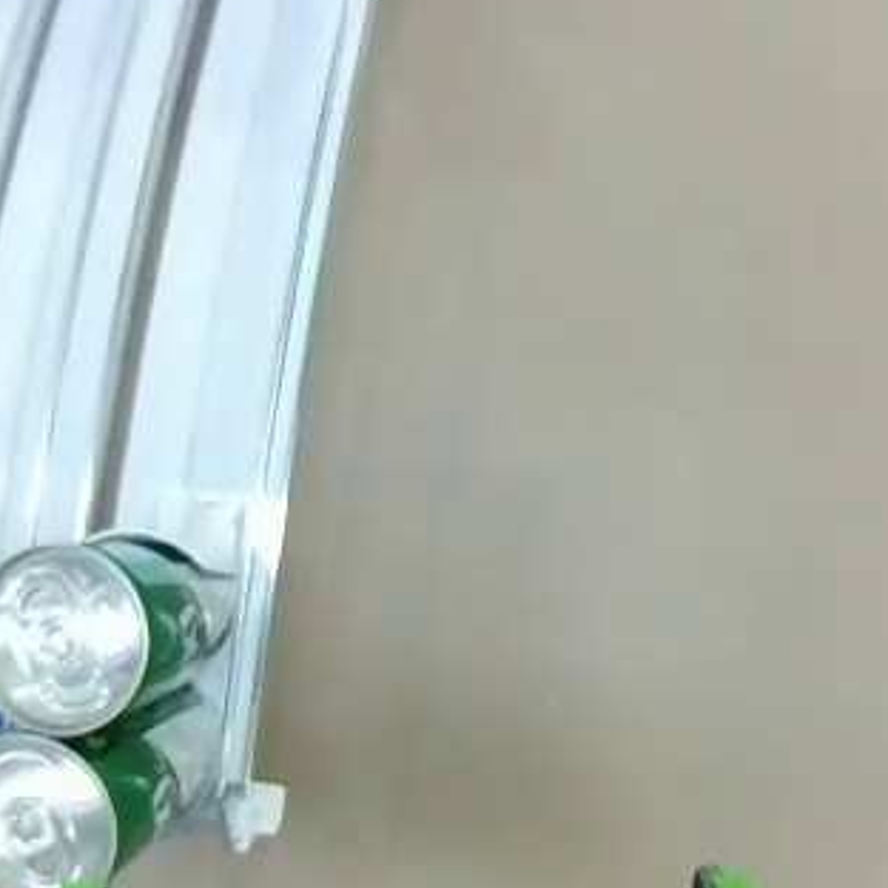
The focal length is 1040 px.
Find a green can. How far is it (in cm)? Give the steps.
Position in the image: (89, 630)
Edges: (89, 541), (121, 715)
Span in pixels = sqrt((121 - 89)**2 + (715 - 541)**2) = 177 px
True span ~ 4.6 cm
Distance from the camera = focal length * true span / span in pixels = 1040 * 4.6 / 177 = 27.0 cm
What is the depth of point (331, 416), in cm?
40.0
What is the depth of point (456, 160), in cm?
39.7
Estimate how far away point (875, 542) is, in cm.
39.7
